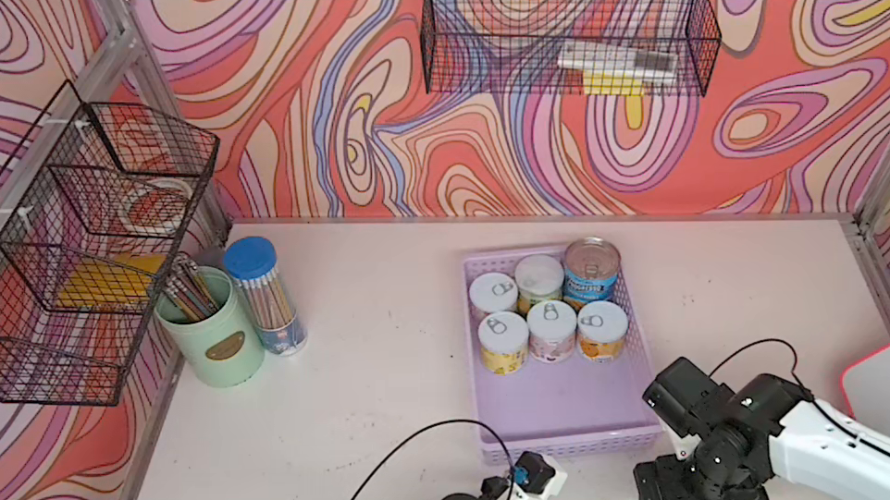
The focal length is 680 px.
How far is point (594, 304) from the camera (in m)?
1.028
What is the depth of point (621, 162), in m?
1.183
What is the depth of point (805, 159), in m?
1.176
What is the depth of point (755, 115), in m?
1.106
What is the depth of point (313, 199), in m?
1.229
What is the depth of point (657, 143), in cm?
114.7
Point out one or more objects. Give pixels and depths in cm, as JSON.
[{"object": "blue lid pencil jar", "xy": [252, 264], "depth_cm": 90.1}, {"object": "yellow item in wire basket", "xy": [119, 281], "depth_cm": 72.5}, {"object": "green pencil cup", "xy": [200, 311], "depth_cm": 93.7}]
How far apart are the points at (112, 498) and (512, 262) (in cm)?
66.5
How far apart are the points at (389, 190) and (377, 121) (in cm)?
14.7
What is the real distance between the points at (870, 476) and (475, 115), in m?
0.794
